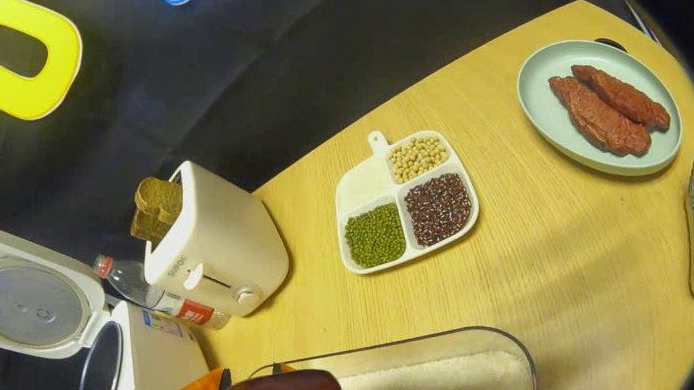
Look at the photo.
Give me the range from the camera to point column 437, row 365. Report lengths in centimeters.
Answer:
about 22.0 centimeters
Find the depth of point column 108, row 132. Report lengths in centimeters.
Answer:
about 47.7 centimeters
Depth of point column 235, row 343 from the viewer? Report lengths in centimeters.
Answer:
about 40.0 centimeters
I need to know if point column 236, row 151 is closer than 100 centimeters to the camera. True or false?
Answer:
true
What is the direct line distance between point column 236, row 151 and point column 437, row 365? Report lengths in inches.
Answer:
about 20.9 inches
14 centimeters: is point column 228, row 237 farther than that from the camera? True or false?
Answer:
true
